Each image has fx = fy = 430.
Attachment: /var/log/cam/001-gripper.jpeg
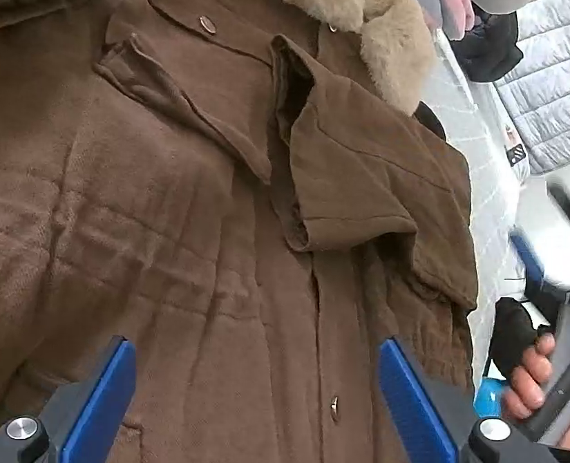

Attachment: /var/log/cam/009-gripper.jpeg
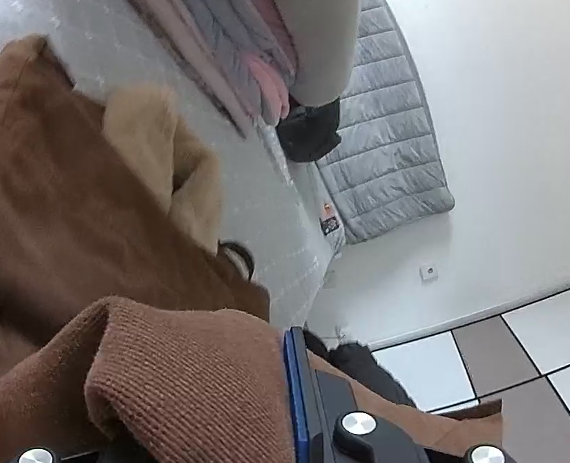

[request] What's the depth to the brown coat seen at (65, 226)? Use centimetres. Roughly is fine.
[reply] 33 cm
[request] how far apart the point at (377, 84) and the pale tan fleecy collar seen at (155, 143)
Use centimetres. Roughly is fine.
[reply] 187 cm
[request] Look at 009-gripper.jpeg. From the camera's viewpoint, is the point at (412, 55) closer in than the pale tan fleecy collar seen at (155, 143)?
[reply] no
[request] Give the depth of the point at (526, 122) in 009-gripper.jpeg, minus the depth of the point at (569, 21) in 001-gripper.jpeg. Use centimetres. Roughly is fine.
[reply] 65 cm
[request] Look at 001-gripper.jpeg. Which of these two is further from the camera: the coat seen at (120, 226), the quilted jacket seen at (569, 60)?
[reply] the quilted jacket
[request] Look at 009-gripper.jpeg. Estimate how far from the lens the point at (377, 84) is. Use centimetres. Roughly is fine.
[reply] 212 cm
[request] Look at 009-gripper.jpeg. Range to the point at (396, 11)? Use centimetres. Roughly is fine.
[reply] 208 cm
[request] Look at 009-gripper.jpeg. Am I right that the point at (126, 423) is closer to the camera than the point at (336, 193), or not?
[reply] yes
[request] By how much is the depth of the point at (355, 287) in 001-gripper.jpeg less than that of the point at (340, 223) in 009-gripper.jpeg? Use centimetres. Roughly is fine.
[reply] 176 cm
